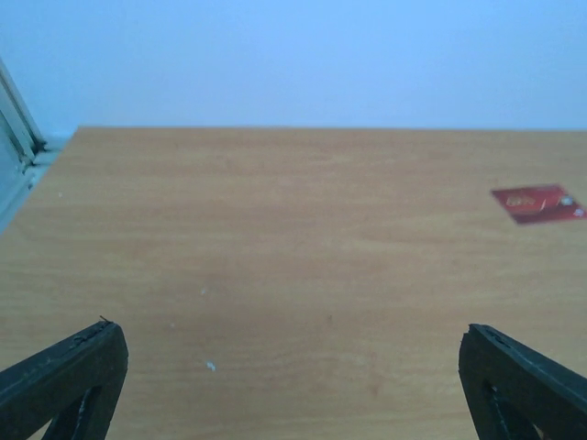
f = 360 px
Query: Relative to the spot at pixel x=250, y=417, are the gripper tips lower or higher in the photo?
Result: higher
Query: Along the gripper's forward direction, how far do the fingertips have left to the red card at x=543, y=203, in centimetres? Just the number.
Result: 27.6
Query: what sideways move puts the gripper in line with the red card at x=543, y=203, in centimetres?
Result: right: 26.1
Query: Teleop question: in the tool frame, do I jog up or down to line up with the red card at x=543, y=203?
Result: down
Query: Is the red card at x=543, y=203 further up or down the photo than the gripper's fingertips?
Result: up
